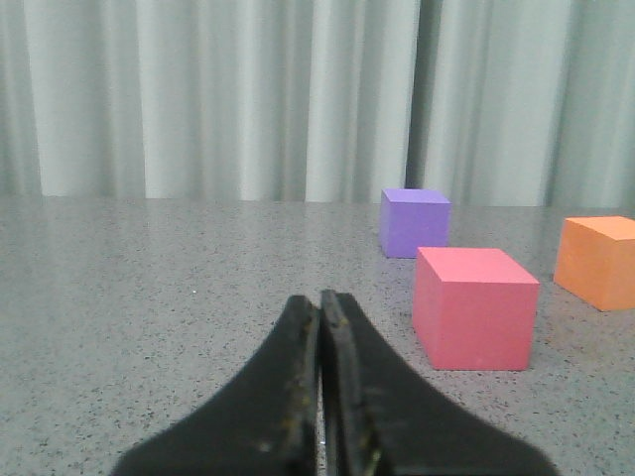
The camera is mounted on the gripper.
How far does the purple cube located at [415, 213] sit to either side of the jaws? Round it. Don't use digits.
Right: ten centimetres.

On which side, left or right, of the fingers is the orange cube located at [596, 253]?
Right.

What's the distance from my viewpoint to the orange cube located at [596, 253]? Round it. Don't use digits.
Forty centimetres.

In gripper-forward terms, how far away is the purple cube located at [415, 213] from the tips? Round it. Don't use digits.
Thirty-five centimetres.

